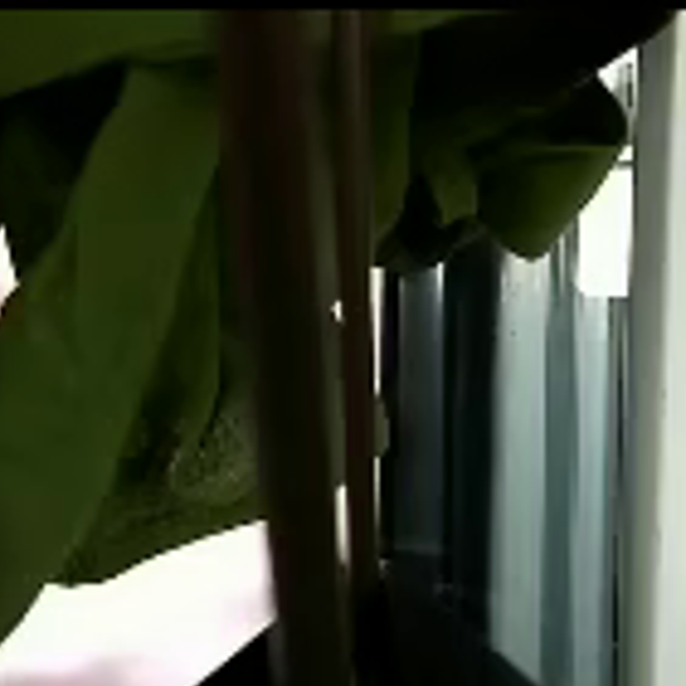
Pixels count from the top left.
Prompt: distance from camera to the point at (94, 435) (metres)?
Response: 0.191

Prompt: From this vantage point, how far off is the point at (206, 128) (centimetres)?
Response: 17.3

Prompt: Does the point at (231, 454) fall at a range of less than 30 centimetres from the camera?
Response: Yep.

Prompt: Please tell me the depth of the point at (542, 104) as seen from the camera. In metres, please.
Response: 0.230

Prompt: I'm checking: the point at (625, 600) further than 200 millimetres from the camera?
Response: Yep.

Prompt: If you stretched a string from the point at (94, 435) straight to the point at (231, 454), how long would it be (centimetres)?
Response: 4.4

